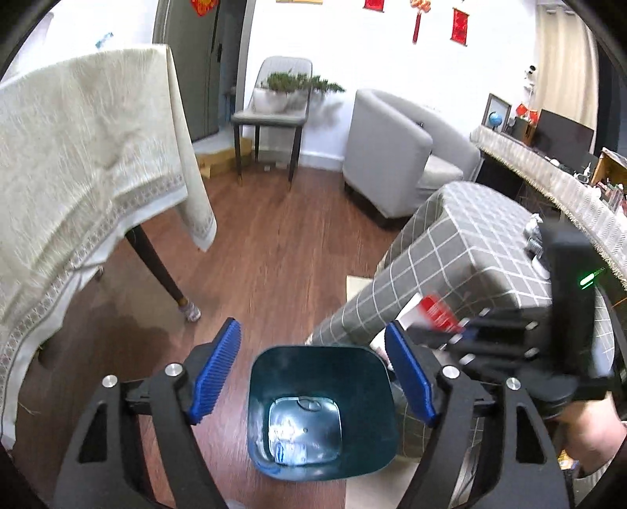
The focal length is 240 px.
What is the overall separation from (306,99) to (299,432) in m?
1.61

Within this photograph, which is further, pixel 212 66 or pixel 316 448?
pixel 212 66

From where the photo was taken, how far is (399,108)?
48.95 inches

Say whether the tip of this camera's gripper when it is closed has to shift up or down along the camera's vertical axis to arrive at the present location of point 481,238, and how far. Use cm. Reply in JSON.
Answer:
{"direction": "up", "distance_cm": 6.2}

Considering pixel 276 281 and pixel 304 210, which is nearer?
pixel 276 281

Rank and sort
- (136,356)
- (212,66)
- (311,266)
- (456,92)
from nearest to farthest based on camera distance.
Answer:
(136,356)
(311,266)
(456,92)
(212,66)

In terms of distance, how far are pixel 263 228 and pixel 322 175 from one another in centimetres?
74.0

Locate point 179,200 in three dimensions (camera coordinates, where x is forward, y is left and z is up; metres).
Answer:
(0.362, 0.228, 0.103)

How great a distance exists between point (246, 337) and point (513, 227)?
28.31 inches

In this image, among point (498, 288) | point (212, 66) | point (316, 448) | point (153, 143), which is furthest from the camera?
point (212, 66)

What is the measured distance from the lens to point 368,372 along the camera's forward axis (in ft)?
1.30

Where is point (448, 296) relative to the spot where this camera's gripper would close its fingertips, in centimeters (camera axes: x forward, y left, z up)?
(12.4, -16.5, -1.0)

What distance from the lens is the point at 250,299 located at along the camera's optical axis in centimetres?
77.8

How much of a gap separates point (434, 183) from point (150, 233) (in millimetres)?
1378

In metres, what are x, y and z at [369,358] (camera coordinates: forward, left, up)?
(0.379, -0.099, -0.169)

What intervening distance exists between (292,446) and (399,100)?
1770 mm

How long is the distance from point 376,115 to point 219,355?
115.4 centimetres

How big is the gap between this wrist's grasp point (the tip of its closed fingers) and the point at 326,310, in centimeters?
67.3

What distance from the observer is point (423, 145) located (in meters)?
0.80

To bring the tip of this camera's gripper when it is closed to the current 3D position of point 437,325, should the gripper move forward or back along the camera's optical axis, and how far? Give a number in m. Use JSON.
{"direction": "forward", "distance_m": 0.042}

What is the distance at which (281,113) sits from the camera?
118.1cm

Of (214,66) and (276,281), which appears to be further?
(214,66)

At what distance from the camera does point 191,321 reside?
2.208 feet

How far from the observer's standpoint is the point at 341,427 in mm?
492

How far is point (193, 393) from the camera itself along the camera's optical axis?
2.49 inches

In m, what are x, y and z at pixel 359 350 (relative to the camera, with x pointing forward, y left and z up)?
(0.380, -0.081, -0.153)

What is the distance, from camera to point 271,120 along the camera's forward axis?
1.09 m
